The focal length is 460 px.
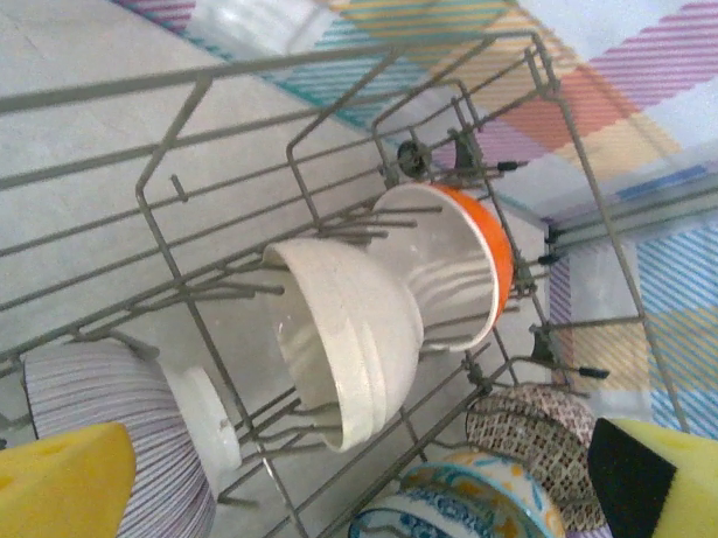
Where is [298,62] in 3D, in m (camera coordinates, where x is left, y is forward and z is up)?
(0.028, 0.211, 0.095)

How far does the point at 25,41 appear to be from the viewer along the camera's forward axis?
0.924 ft

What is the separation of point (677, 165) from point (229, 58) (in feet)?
1.494

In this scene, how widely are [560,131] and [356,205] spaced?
8.50 inches

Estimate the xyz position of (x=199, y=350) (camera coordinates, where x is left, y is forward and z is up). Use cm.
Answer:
(10.8, 30.7, -5.5)

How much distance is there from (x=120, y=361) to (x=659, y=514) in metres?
0.173

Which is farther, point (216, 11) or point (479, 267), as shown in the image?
point (216, 11)

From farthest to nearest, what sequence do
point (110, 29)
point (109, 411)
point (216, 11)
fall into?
1. point (216, 11)
2. point (110, 29)
3. point (109, 411)

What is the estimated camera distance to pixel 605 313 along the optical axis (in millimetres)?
573

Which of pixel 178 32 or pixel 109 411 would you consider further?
pixel 178 32

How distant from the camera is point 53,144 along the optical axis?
0.916 ft

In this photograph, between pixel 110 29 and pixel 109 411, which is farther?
pixel 110 29

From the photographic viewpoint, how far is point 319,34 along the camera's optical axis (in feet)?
1.172

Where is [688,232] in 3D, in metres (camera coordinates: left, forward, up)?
(-0.373, 0.519, 0.041)

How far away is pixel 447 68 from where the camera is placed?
37.0 centimetres

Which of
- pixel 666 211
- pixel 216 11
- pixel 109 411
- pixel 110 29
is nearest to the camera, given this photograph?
pixel 109 411

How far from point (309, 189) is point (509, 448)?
26.0 cm

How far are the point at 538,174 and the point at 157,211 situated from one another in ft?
1.322

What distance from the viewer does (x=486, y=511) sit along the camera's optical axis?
0.908ft

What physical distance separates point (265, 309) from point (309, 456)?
4.49 inches

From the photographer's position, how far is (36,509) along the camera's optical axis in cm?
6.6

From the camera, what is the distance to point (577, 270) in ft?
2.027

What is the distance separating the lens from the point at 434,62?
376 millimetres
